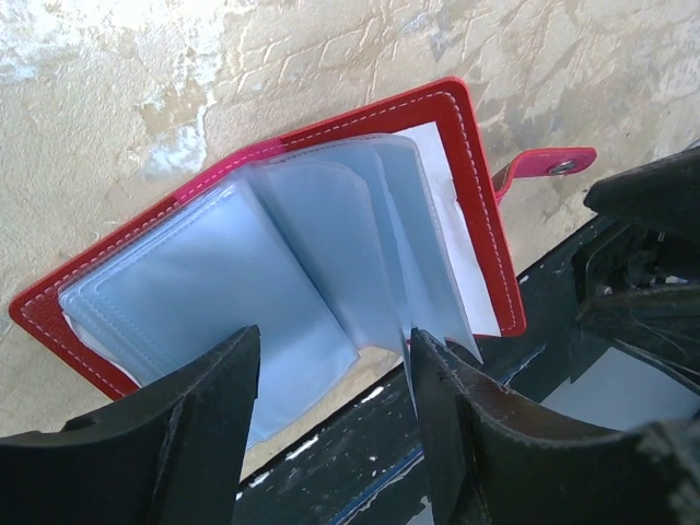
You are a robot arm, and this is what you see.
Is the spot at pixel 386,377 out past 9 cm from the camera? yep
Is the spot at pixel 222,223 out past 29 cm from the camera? nope
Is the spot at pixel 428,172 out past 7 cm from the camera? yep
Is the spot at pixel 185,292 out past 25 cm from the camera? nope
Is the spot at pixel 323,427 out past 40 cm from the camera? nope
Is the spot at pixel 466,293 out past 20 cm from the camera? nope
